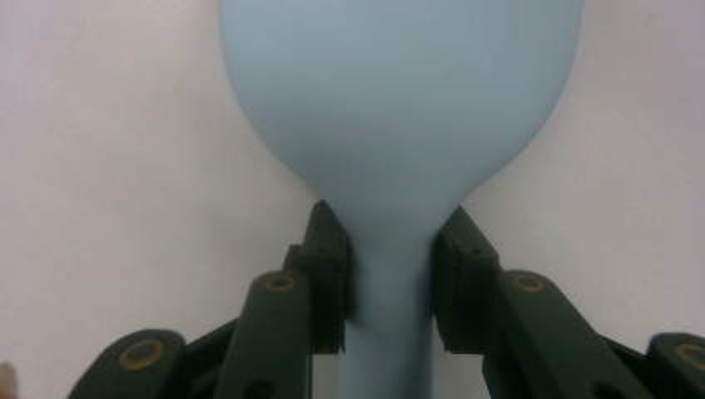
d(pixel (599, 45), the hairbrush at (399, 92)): 73 mm.
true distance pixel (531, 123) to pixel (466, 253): 31 mm.
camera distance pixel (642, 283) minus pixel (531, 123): 35 mm.
